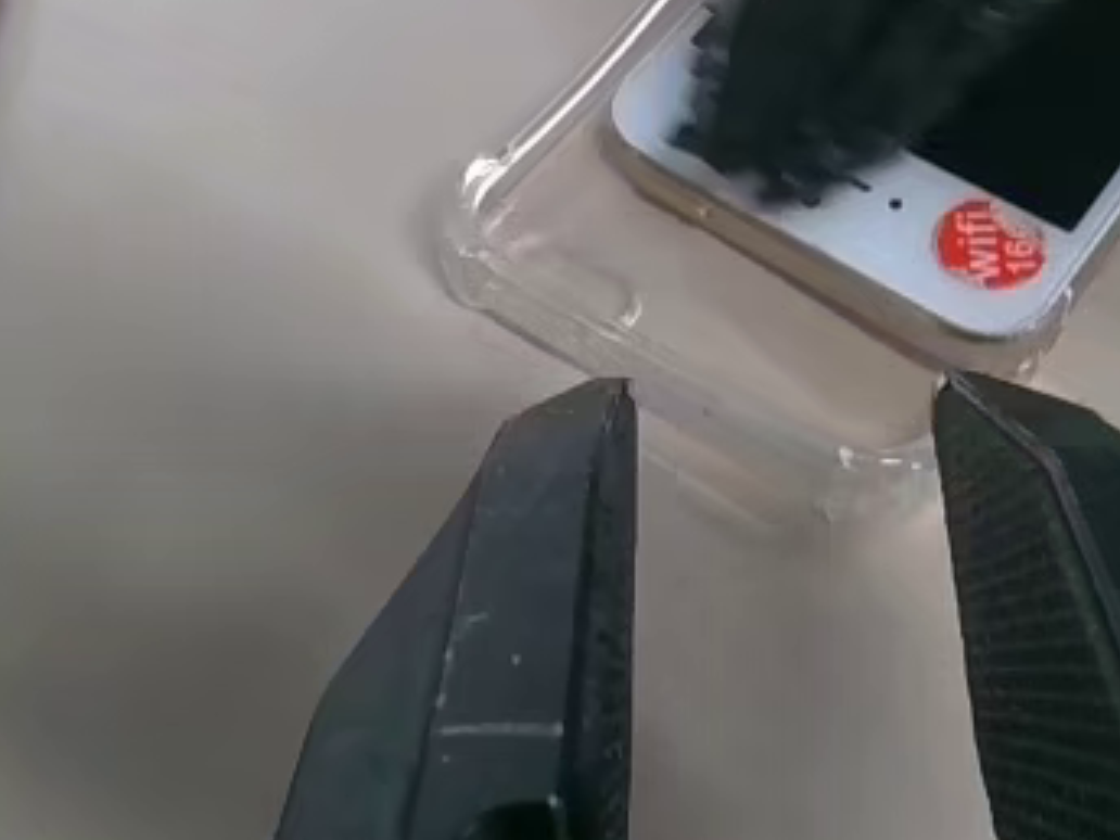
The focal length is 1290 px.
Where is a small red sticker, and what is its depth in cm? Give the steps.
Position in the image: (991, 245)
Edge pixels: (941, 219), (1037, 275)
Size in pixels = √((1037 − 941)² + (275 − 219)²) = 111 px
Physical size ≈ 1.1 cm
Distance from the camera = focal length × physical size ÷ size in pixels = 1290 × 1.1 ÷ 111 = 12.8 cm
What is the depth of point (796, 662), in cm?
10.9
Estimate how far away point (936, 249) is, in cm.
12.4
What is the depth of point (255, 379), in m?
0.127
